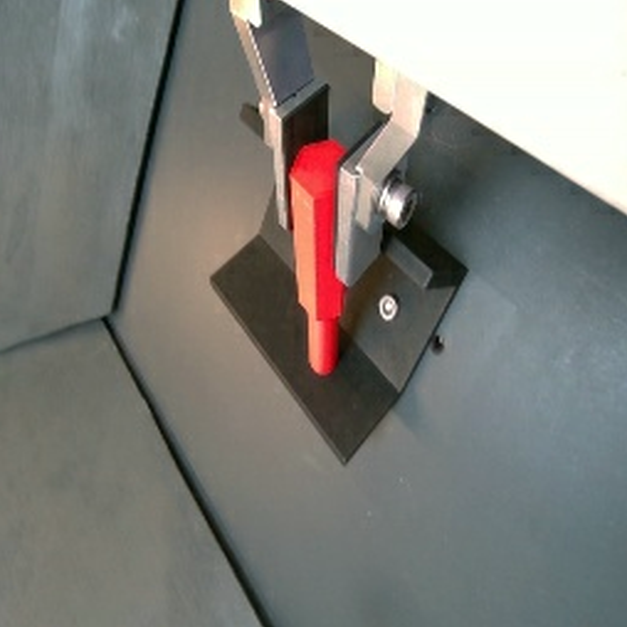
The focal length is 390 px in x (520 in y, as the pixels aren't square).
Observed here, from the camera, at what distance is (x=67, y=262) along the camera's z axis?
14.18 inches

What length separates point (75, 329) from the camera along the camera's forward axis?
0.395 metres

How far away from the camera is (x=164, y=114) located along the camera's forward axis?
31.9cm

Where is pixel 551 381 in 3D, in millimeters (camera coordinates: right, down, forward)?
(102, 22, 165)

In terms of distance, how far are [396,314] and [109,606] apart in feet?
0.899

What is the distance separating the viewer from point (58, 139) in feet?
1.051

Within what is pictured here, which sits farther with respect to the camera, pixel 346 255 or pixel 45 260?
pixel 45 260

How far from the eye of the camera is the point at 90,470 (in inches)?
13.09

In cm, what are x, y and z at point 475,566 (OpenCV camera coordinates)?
(8.0, 9.3, 18.9)

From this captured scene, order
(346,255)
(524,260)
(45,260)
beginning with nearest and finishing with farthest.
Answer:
(346,255) < (524,260) < (45,260)

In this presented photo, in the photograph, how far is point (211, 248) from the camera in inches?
11.56

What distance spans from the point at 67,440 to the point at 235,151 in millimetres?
254

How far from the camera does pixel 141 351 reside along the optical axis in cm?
36.4

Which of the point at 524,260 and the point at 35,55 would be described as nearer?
the point at 524,260

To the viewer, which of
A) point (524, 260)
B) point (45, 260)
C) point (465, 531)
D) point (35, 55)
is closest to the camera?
point (524, 260)

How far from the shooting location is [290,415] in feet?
0.840

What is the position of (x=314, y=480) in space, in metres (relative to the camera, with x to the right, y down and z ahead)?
(0.001, 0.080, 0.246)

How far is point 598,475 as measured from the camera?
15.8 cm

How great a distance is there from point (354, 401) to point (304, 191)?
0.326ft

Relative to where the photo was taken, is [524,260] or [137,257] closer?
[524,260]

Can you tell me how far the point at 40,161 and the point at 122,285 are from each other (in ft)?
0.343

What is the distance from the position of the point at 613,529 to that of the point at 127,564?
1.032ft

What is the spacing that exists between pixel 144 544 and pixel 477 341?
0.277 meters
